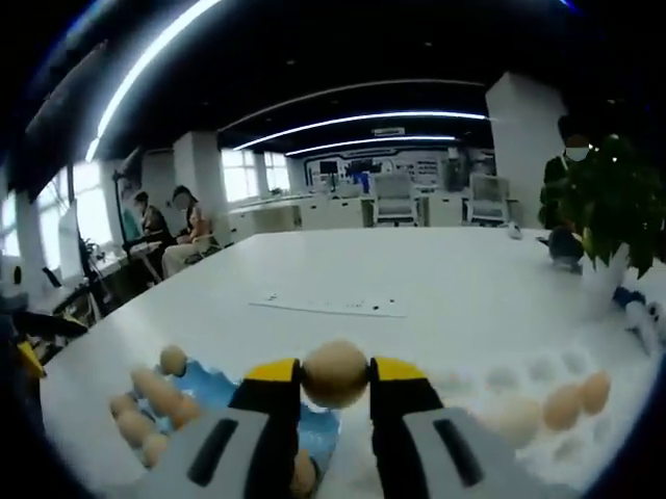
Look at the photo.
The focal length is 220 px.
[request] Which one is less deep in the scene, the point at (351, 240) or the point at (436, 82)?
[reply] point at (351, 240)
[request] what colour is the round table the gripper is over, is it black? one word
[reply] white
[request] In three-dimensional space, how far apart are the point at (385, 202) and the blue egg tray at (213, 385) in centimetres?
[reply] 235.9
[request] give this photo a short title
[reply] gripper holding an egg
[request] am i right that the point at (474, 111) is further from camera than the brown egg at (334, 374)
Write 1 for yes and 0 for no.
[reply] 1
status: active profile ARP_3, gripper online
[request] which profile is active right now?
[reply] the active profile is ARP_3.
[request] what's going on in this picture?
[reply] a gripper with yellow tips holds an egg over a white table with egg trays on it, in an office with people sitting in the background.
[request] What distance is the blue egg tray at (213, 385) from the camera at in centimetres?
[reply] 18.0
